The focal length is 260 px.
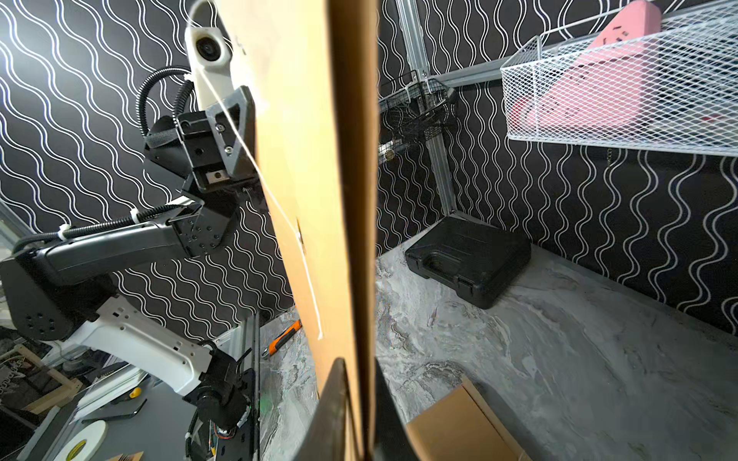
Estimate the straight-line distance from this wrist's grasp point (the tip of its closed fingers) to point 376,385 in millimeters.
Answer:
21

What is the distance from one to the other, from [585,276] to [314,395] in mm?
593

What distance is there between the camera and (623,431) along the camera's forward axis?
33.2cm

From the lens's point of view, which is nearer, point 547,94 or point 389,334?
point 547,94

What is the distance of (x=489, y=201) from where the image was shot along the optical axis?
2.473ft

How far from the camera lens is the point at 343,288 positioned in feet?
0.261

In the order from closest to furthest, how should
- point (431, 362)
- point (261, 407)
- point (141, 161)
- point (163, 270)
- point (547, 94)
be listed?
point (547, 94) < point (431, 362) < point (261, 407) < point (141, 161) < point (163, 270)

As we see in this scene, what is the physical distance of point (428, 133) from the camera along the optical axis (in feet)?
2.625

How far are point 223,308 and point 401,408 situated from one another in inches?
22.92

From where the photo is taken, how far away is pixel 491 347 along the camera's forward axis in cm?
47.6

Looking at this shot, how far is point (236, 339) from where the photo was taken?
29.69 inches

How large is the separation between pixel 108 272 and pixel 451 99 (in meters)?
0.714

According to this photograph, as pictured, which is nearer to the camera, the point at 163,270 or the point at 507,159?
the point at 507,159

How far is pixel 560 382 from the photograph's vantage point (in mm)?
397

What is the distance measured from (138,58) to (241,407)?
703 mm

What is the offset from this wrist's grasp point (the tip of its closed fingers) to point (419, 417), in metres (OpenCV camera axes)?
(0.101, 0.244, 0.329)

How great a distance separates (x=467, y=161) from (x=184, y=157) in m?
0.714

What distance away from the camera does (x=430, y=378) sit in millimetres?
471

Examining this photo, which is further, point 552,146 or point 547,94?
point 552,146

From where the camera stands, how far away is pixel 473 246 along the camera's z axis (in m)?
0.613

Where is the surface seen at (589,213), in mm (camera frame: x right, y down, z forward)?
(458, -23, 507)

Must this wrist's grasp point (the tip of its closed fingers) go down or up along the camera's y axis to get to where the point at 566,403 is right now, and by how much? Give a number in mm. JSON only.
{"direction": "down", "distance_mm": 191}

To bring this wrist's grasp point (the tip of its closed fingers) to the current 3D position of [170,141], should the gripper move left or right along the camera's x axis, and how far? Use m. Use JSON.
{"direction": "left", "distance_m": 0.223}

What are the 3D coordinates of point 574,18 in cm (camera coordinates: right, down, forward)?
(34.0, -30.2, 40.2)

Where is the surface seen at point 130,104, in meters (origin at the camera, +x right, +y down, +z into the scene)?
(-0.484, -0.241, 0.549)

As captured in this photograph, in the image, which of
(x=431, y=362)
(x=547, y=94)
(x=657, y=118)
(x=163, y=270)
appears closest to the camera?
(x=657, y=118)

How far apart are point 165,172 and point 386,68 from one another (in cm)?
62.3
